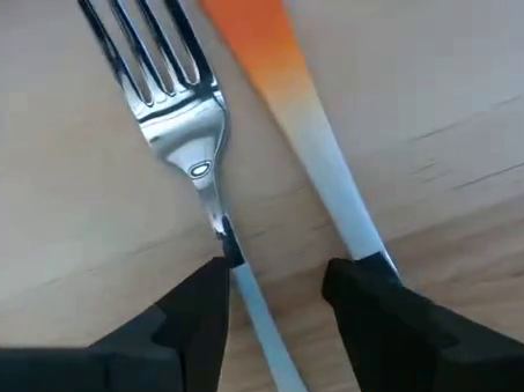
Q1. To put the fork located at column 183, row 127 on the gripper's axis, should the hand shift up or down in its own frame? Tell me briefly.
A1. You'd move up.

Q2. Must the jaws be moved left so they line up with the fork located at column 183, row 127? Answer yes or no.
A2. yes

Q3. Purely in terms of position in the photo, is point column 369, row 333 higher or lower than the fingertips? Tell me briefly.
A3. In the photo, point column 369, row 333 appears lower than the fingertips.

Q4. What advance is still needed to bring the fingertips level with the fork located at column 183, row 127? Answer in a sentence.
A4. Moving straight along its axis, the tool tip reaches the level of the fork located at column 183, row 127 after 0.8 centimetres.

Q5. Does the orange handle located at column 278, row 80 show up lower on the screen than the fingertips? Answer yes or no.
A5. No.

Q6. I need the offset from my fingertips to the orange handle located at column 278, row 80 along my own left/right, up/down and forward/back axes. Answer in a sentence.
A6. My fingers reach the orange handle located at column 278, row 80 once I move 0.3 centimetres to the left, 5.4 centimetres up and 1.1 centimetres forward.

